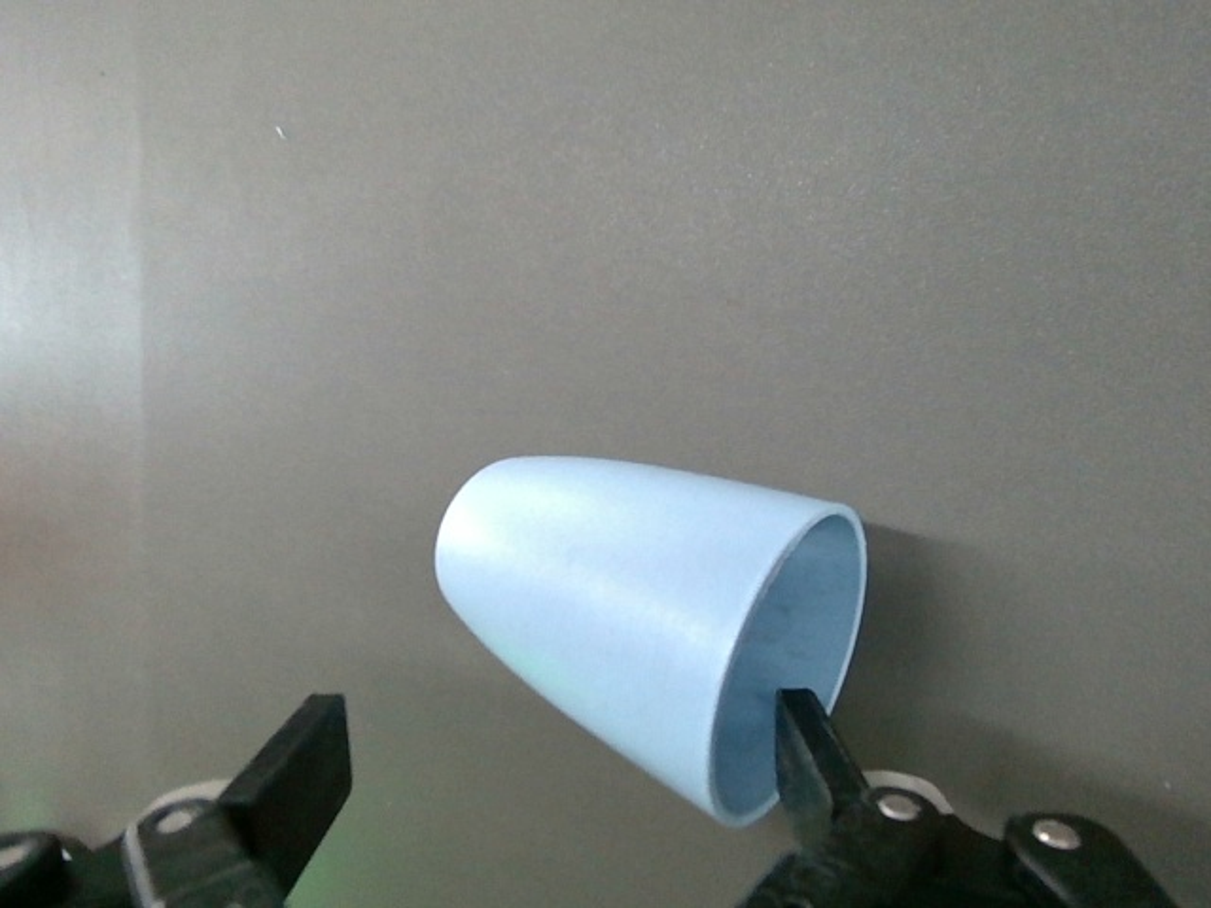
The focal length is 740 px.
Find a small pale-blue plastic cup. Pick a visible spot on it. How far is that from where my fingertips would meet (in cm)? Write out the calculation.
Where the fingertips would meet: pixel (565, 739), depth ≈ 16.4 cm
Small pale-blue plastic cup: pixel (653, 596), depth ≈ 14.5 cm
Forward = object depth - fingertip depth = 14.5 - 16.4 = -1.9 cm
Right of the fingertips ≈ 1.9 cm
Down from the fingertips ≈ -3.6 cm
Total distance = √(forward² + right² + down²) = √((-1.9)² + 1.9² + (-3.6)²) = 4.5 cm
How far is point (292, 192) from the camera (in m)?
0.337
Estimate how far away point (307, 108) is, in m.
0.328
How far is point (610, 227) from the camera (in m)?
0.243
